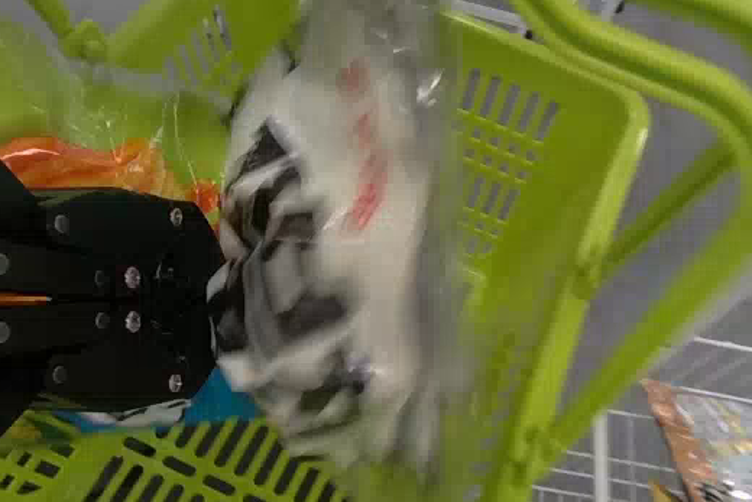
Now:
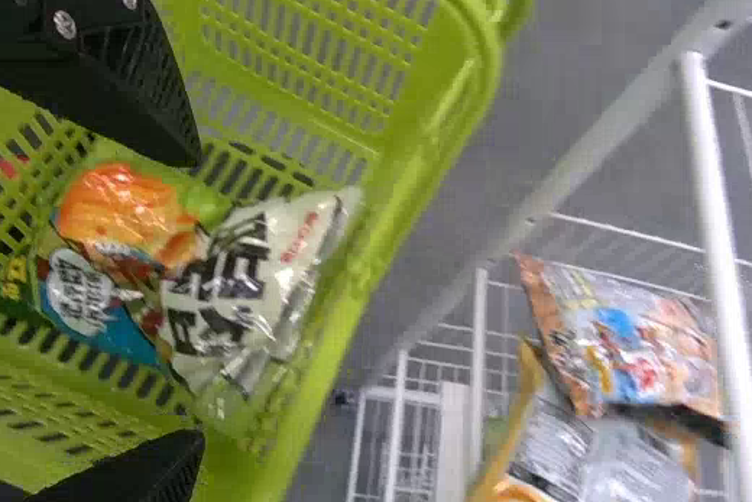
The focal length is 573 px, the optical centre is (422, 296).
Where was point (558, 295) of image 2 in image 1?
[702, 434]
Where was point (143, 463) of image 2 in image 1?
on the gripper
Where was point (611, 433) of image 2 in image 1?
out of view
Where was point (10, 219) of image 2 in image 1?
hidden
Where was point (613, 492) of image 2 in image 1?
out of view
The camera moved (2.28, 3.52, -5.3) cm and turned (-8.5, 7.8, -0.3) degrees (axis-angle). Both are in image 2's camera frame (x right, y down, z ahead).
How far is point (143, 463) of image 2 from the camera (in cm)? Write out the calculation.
Match in image 1: it moves with the camera, so can't triangulate
Depth by eye ≈ 14.3 cm
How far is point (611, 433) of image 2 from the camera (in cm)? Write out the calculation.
Match in image 1: out of view, so can't triangulate
Depth by eye ≈ 43.3 cm
